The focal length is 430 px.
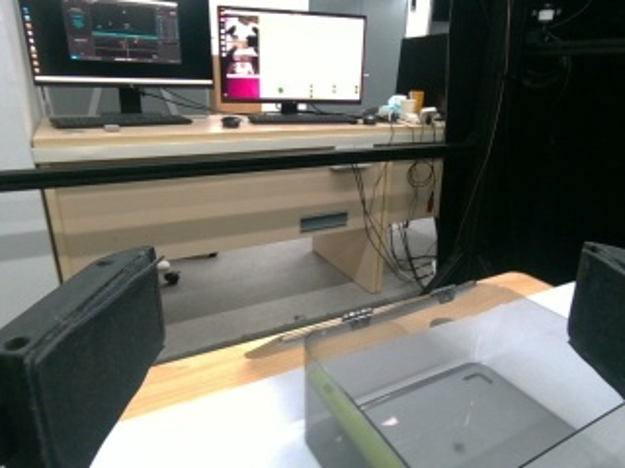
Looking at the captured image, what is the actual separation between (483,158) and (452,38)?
1.345 feet

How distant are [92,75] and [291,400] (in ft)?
4.96

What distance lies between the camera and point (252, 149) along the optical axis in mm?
1399

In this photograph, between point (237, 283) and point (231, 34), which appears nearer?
point (231, 34)

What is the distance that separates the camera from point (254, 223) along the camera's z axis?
155.4cm

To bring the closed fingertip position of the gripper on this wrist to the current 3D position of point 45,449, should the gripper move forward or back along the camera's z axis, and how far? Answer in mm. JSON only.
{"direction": "back", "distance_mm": 56}

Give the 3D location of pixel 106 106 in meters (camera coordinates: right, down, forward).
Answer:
(-0.933, -0.580, 1.931)

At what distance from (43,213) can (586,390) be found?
51.73 inches

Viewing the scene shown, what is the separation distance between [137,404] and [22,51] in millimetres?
1344

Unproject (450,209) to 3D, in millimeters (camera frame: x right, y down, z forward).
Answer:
(519, -92, 1585)

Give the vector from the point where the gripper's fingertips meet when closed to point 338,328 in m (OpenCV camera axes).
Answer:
(0.011, 0.074, 0.249)

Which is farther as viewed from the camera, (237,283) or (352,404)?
(237,283)

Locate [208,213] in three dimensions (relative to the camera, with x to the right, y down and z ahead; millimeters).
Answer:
(-357, -70, 1460)

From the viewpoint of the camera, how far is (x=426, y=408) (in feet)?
1.31

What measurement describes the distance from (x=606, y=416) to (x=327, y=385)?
18.5 centimetres

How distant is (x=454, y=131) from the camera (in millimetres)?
1457

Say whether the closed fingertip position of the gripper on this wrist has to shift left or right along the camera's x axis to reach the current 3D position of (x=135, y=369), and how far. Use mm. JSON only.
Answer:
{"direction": "left", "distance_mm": 46}

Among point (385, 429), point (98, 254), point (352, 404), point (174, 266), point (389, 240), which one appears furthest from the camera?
point (174, 266)

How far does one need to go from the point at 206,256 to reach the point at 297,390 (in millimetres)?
1920

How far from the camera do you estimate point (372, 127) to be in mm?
1622

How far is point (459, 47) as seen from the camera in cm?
133.7

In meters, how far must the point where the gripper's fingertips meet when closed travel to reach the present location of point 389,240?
1.78

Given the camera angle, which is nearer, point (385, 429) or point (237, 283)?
point (385, 429)

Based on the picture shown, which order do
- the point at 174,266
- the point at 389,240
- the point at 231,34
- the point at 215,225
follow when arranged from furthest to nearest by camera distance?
the point at 174,266 > the point at 389,240 > the point at 231,34 > the point at 215,225

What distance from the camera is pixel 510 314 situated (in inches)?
16.67

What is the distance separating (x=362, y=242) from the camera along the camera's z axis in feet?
6.27

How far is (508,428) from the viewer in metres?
0.38
